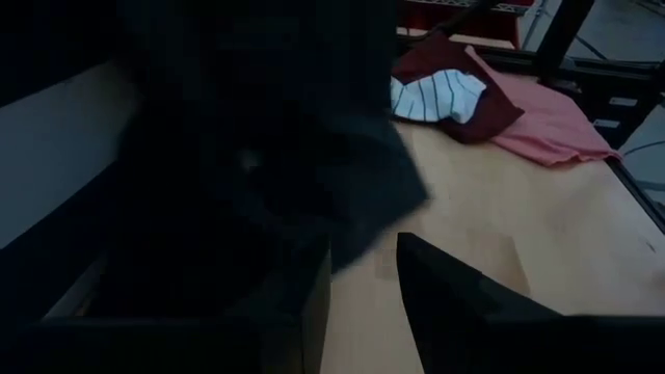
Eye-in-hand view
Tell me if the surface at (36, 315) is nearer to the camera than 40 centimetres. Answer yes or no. Yes
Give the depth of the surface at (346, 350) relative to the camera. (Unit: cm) The surface at (346, 350) sits about 22.3 centimetres away.
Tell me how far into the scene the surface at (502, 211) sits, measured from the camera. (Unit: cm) Roughly 33.4 centimetres.
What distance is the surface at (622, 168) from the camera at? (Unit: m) The depth is 0.401 metres.
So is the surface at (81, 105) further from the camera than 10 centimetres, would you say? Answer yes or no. Yes
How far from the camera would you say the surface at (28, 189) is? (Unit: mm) 166 millimetres or so.
